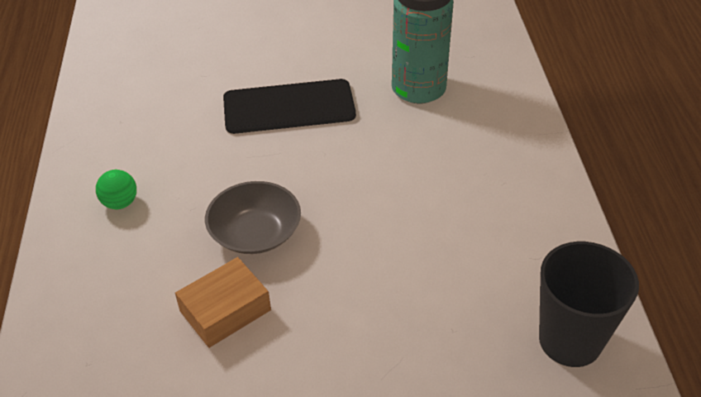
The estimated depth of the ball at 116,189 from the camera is 815 mm.
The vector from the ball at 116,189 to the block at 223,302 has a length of 177 mm.
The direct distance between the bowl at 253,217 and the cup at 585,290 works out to 321 mm.
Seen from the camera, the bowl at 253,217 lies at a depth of 827 mm.
